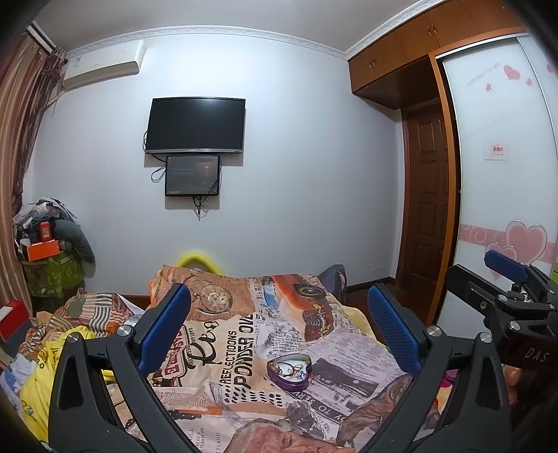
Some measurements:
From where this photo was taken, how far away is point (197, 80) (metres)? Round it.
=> 1.3
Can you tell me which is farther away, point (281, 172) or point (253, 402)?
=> point (281, 172)
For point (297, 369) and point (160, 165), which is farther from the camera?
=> point (160, 165)
